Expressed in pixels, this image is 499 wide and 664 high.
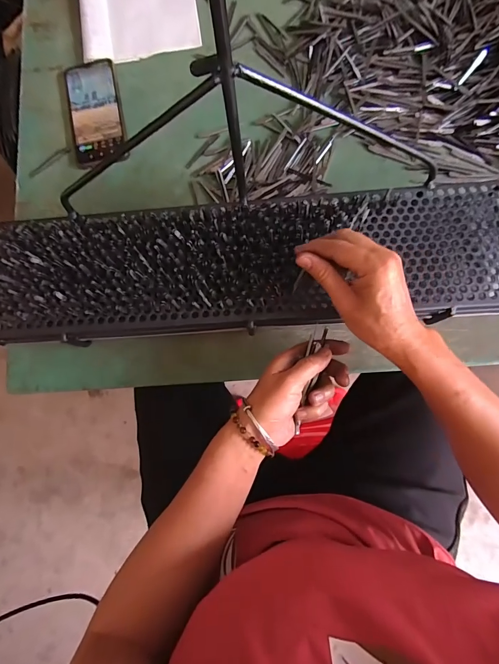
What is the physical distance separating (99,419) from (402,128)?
41.62 inches

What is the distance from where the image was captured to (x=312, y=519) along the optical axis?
0.351 m

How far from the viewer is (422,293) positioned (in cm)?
36.4

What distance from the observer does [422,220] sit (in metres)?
0.382

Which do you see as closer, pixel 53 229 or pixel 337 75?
pixel 53 229

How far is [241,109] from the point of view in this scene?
0.483 metres

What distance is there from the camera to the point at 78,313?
380 mm

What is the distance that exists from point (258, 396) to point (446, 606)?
193 millimetres

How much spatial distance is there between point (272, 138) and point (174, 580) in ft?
1.721

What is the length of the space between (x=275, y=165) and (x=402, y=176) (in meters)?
0.170

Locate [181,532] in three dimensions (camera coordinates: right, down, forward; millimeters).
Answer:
(-60, 178, 301)

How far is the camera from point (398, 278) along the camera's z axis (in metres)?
0.278

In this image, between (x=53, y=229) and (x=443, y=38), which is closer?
(x=53, y=229)

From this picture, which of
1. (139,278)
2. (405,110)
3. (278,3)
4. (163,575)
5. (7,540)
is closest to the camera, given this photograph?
(163,575)

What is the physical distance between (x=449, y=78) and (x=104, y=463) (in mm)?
1183

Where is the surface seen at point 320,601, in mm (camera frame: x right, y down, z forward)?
(47, 176, 222)

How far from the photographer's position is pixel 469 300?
362 millimetres

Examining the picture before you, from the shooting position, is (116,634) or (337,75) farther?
(337,75)

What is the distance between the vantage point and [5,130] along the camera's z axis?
0.498 meters

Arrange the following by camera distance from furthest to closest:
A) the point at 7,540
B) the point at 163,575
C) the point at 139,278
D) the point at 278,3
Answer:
the point at 7,540 → the point at 278,3 → the point at 139,278 → the point at 163,575

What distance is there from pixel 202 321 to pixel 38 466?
101.4cm

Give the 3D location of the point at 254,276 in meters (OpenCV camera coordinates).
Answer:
(0.005, -0.058, 0.361)

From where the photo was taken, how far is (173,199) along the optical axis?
470 mm
